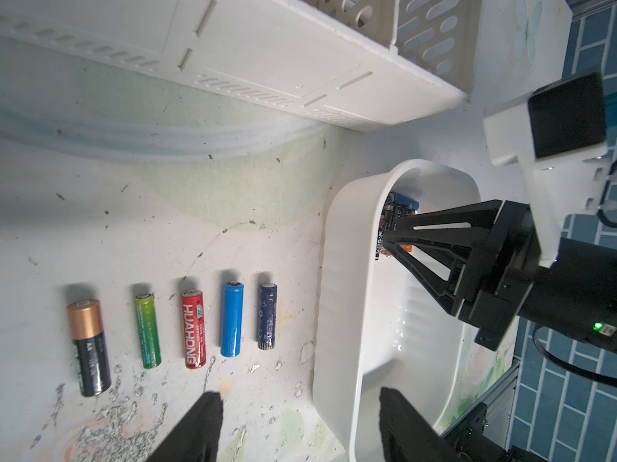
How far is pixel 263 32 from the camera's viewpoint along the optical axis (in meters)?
0.106

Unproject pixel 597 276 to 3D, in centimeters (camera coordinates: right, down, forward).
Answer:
(16.3, 2.4, 15.1)

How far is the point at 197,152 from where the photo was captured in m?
0.163

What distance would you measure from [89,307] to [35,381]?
47 millimetres

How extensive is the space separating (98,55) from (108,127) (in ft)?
0.099

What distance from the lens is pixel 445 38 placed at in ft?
0.607

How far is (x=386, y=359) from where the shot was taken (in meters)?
0.307

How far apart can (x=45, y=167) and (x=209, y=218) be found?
8.1 cm

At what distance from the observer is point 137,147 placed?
0.474 feet

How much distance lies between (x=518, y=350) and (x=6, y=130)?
0.873 m

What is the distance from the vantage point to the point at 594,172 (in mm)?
138

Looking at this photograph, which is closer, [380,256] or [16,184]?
[16,184]

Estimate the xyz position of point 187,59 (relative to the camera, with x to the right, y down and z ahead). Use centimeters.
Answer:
(-5.8, -7.7, 12.7)

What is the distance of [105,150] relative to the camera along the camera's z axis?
136 mm

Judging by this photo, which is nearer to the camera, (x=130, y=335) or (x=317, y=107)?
(x=130, y=335)

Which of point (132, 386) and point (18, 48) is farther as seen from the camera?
point (132, 386)

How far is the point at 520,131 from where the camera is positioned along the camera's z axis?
140 mm
